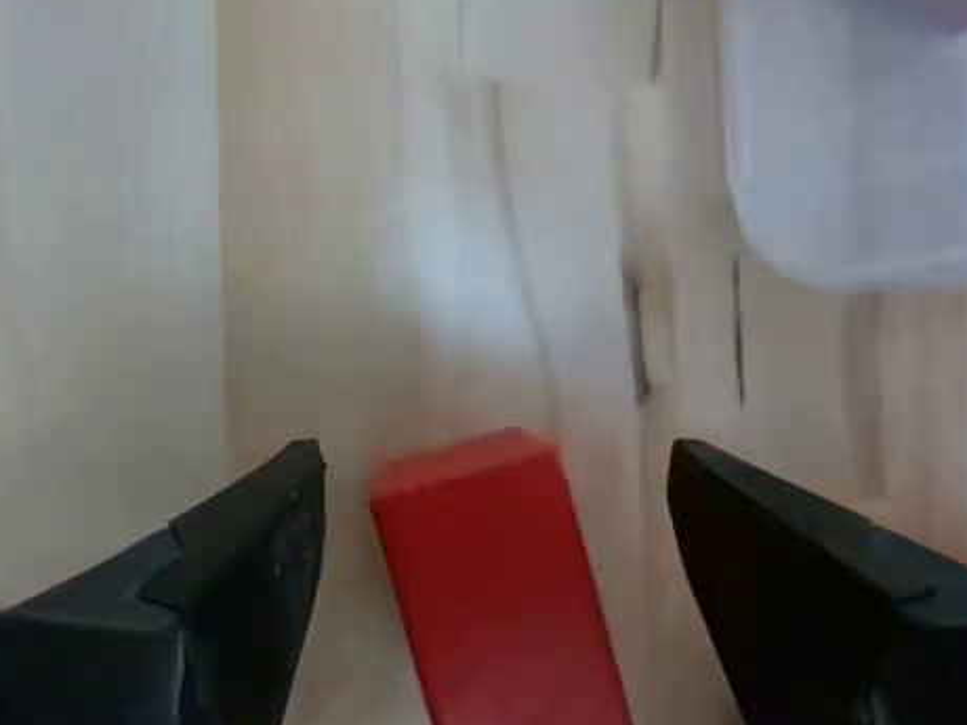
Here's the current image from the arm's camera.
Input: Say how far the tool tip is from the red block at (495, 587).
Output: Distance is 1.7 cm.
